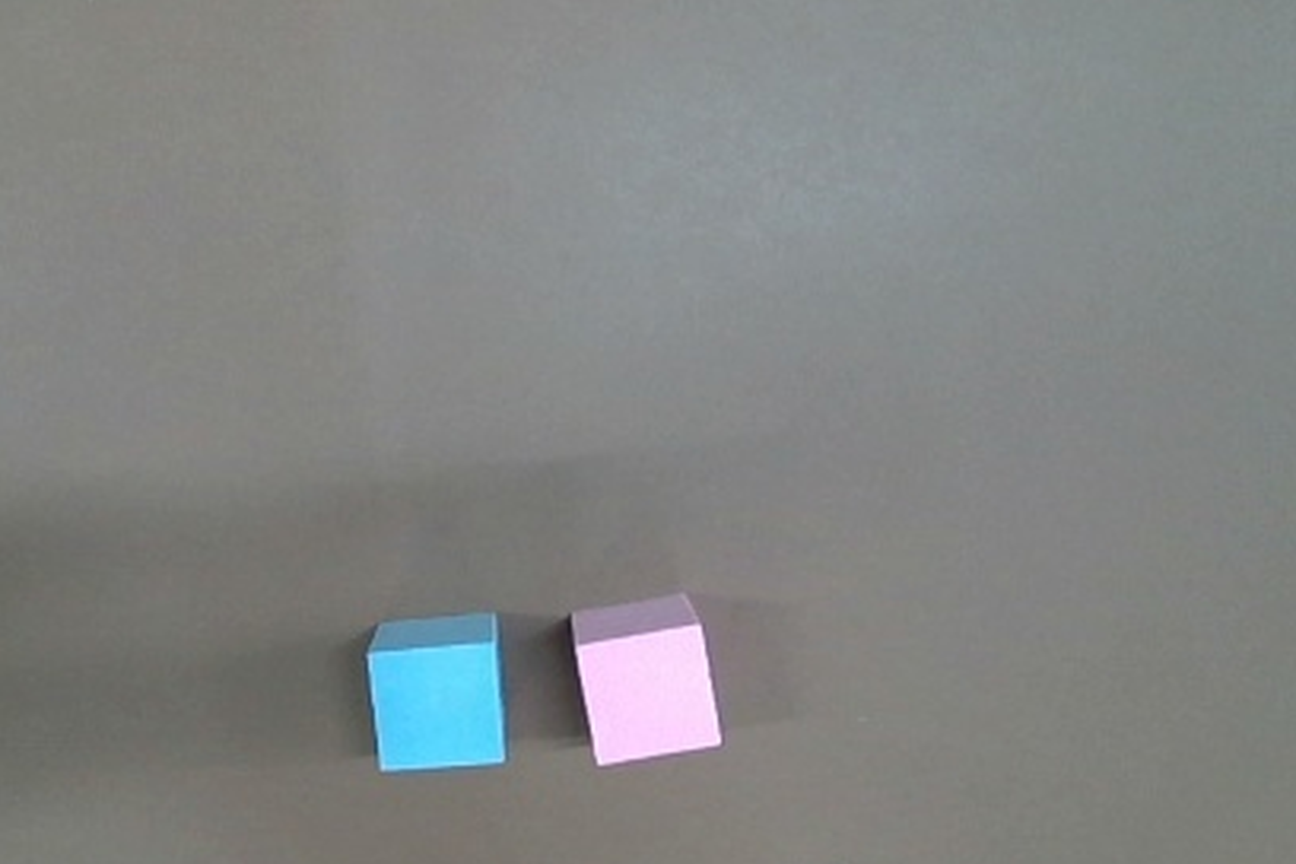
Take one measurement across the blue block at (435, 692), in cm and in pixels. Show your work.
True span ≈ 6.1 cm
Endpoints: (374, 697), (501, 687)
Span in pixels = √((501 − 374)² + (697 − 687)²) = 127 px
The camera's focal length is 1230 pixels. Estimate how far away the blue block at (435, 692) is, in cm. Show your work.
Distance from the camera = focal length × true span ÷ span in pixels = 1230 × 6.1 ÷ 127 = 59.1 cm
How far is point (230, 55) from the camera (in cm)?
60.9
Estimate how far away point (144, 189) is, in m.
0.620
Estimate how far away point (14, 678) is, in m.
0.655
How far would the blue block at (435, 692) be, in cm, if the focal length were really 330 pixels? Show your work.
Distance from the camera = focal length × true span ÷ span in pixels = 330 × 6.1 ÷ 127 = 15.9 cm
